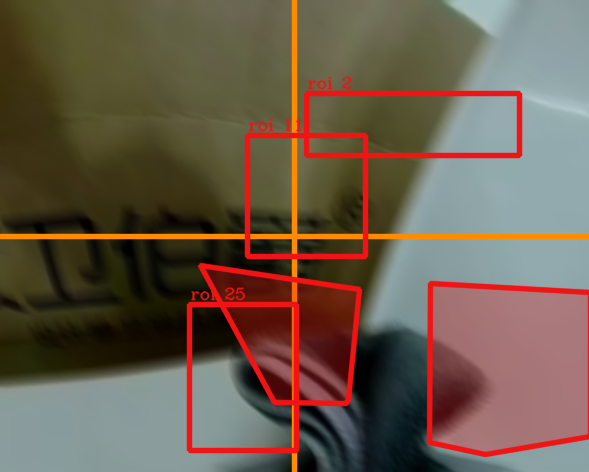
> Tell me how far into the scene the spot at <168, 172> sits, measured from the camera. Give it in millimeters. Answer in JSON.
{"answer_mm": 203}
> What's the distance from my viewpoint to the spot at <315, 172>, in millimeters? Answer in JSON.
{"answer_mm": 230}
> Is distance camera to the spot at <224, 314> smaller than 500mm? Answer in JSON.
{"answer": true}
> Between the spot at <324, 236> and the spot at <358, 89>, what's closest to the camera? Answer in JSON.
{"answer": "spot at <358, 89>"}
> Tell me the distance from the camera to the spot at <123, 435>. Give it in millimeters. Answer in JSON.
{"answer_mm": 114}
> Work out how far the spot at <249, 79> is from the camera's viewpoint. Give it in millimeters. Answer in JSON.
{"answer_mm": 191}
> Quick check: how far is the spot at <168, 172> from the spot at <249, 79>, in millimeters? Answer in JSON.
{"answer_mm": 80}
